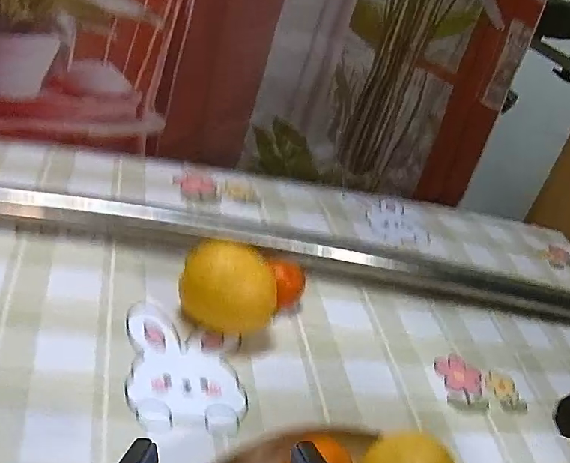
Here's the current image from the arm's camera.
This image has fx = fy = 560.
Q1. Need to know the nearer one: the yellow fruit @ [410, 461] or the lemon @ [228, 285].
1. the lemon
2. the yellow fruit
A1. 2

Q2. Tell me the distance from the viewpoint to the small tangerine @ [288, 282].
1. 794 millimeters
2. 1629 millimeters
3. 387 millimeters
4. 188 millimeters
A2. 3

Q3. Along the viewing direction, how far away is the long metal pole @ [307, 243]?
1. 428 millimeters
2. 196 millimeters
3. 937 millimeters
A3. 1

